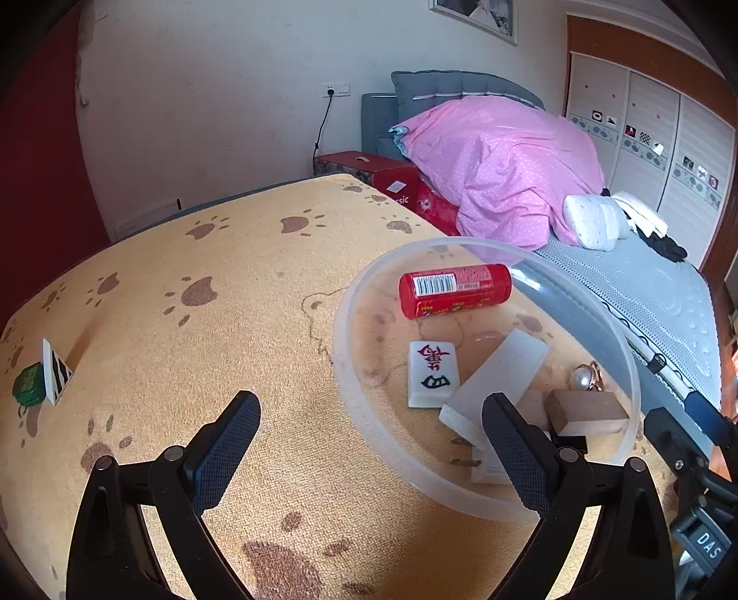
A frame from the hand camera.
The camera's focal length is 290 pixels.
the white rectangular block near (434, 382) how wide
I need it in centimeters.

About 3.0 cm.

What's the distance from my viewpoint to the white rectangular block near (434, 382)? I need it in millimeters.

That's 153 mm.

